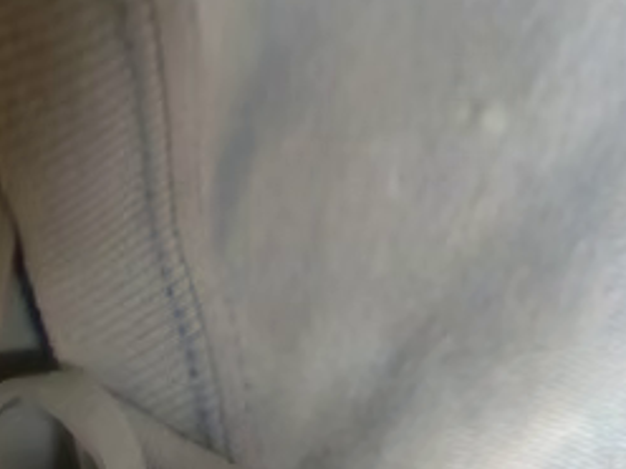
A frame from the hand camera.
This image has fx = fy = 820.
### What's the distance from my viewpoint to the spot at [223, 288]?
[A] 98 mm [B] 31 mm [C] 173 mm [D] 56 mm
[A] 98 mm

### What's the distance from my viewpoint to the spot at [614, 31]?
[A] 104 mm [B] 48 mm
[A] 104 mm

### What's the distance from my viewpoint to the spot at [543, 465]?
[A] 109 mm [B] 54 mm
[A] 109 mm

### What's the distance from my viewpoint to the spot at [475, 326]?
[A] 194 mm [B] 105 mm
[B] 105 mm

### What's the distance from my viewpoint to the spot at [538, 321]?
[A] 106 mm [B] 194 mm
[A] 106 mm

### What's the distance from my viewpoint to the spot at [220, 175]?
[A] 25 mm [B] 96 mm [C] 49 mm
[B] 96 mm

